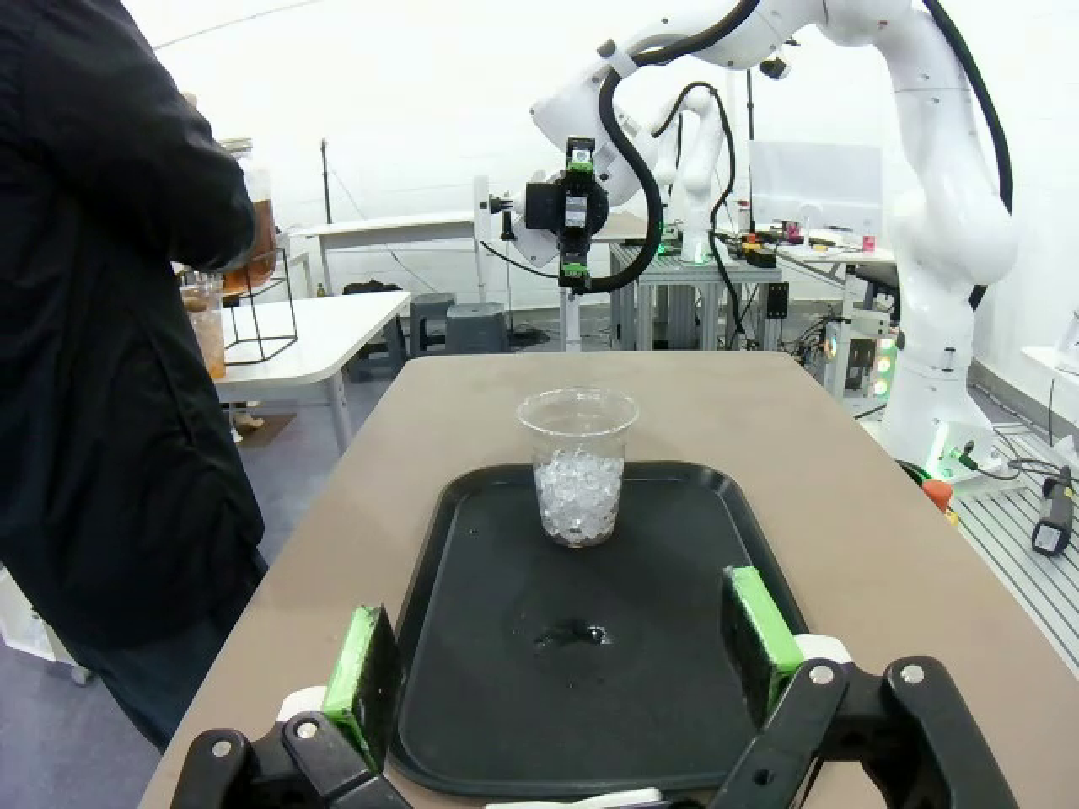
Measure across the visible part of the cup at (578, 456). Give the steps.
True size ≈ 12.7 cm
Opposite edges: (578, 388), (578, 546)
Size in the image = 546 − 388 = 158 px
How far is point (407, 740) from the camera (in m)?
0.308
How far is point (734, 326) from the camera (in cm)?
243.8
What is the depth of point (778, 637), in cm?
10.5
